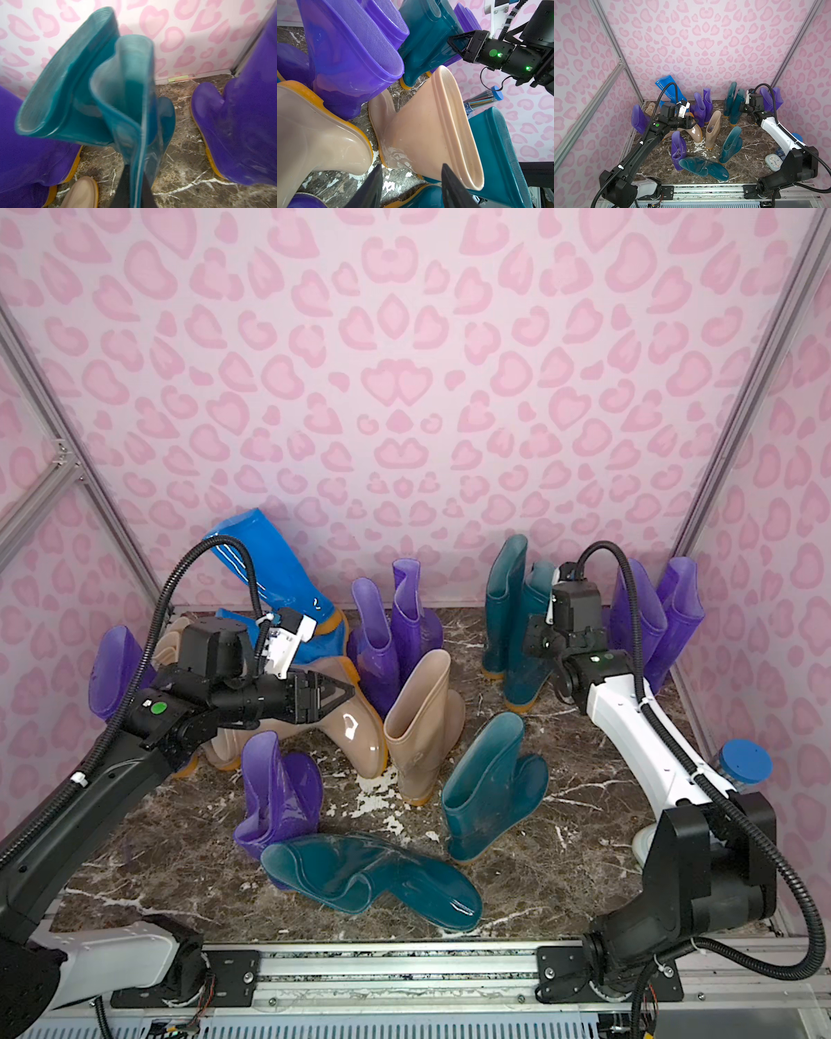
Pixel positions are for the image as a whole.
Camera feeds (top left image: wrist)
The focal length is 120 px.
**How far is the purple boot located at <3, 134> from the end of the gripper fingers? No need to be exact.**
About 21 centimeters

